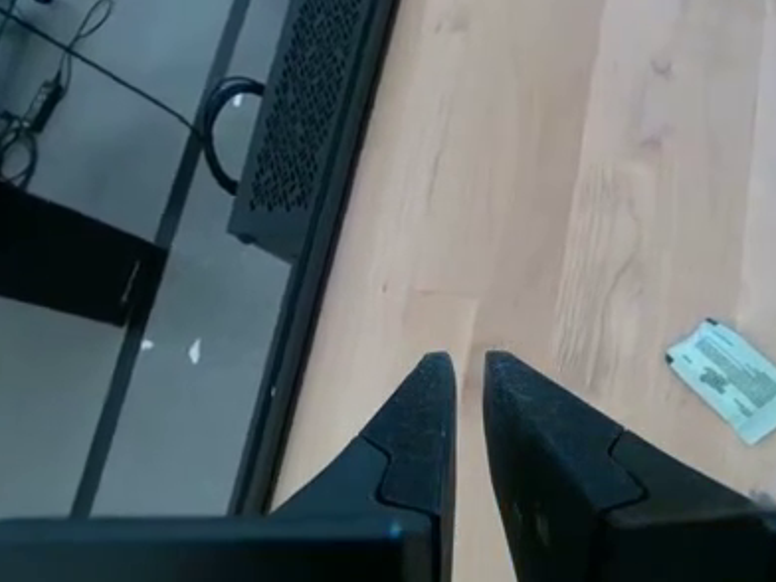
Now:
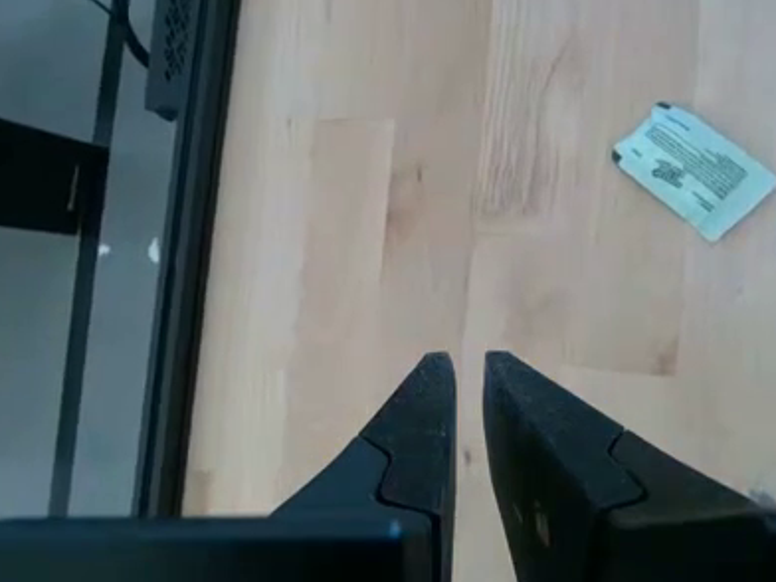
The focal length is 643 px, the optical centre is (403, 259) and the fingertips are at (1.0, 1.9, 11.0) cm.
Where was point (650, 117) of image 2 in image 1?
[699, 330]
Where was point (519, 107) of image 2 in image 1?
[588, 304]
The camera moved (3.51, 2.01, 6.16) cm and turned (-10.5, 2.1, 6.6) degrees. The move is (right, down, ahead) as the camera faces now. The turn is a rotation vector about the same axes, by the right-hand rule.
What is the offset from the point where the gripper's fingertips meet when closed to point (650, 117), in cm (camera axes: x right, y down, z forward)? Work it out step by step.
Same point in image 1: (699, 330)
Lens distortion: small
With the camera's turn undone = (699, 330) rotated by (10.5, -2.1, -6.6) degrees = (671, 179)
Disparity in y = 179 - 117 = 62 px
Pixels from centre = 179 - 259 = -80 px
Depth = (focal length · move down - pixels from centre · move ahead) / disparity = (643 · 2.01 - (-80) · 6.16) / 62 = (1292.43 - (-492.8)) / 62 = 1785.23 / 62 = 28.8 cm
Right of the camera = (x - centre x) · depth / focal length = (650 - 403) · 28.8 / 643 = 11.1 cm
Down from the camera = (y - centre y) · depth / focal length = (117 - 259) · 28.8 / 643 = -6.4 cm
From the fingertips = (right, down, depth) - fingertips = (11.1, -6.4, 28.8) - (1.0, 1.9, 11.0) = (10.1, -8.3, 17.8) cm
Between the fingers? no
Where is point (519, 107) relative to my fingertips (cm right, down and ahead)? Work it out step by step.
Same point in image 1: (588, 304)
Lens distortion: small
With the camera's turn undone = (588, 304) rotated by (10.5, -2.1, -6.6) degrees = (561, 166)
Disparity in y = 166 - 107 = 59 px
Pixels from centre = 166 - 259 = -93 px
Depth = (focal length · move down - pixels from centre · move ahead) / disparity = (643 · 2.01 - (-93) · 6.16) / 59 = (1292.43 - (-572.88)) / 59 = 1865.31 / 59 = 31.6 cm
Right of the camera = (x - centre x) · depth / focal length = (519 - 403) · 31.6 / 643 = 5.7 cm
Down from the camera = (y - centre y) · depth / focal length = (107 - 259) · 31.6 / 643 = -7.5 cm
From the fingertips = (right, down, depth) - fingertips = (5.7, -7.5, 31.6) - (1.0, 1.9, 11.0) = (4.7, -9.4, 20.6) cm
Between the fingers? no
